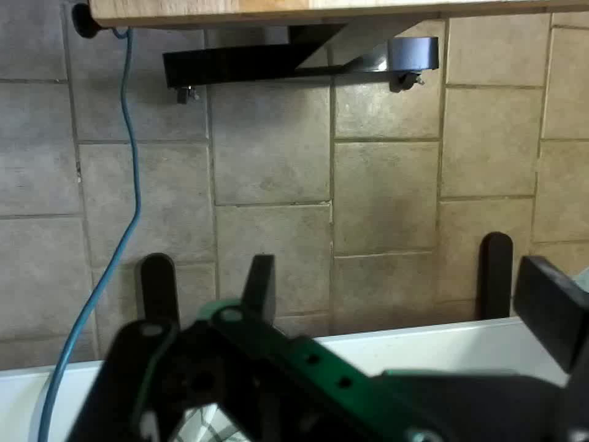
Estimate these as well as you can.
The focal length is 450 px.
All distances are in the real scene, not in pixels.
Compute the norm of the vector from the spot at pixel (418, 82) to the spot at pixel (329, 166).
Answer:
From the spot at pixel (418, 82) to the spot at pixel (329, 166) it is 31.4cm.
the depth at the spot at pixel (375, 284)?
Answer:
The z-distance from the camera to the spot at pixel (375, 284) is 128.6cm.
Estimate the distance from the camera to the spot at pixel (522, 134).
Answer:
The spot at pixel (522, 134) appears at a camera distance of 128.3cm.
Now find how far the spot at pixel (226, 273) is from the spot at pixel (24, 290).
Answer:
Taking depth into account, the spot at pixel (24, 290) and the spot at pixel (226, 273) are 49.1cm apart.
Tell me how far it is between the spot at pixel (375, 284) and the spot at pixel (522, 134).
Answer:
Taking depth into account, the spot at pixel (375, 284) and the spot at pixel (522, 134) are 60.7cm apart.
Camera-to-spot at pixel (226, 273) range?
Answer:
The photo places the spot at pixel (226, 273) at a depth of 120.5cm.
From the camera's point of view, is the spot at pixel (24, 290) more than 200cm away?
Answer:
nope
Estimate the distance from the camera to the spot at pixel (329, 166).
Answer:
The estimated depth of the spot at pixel (329, 166) from the camera is 119.7cm.
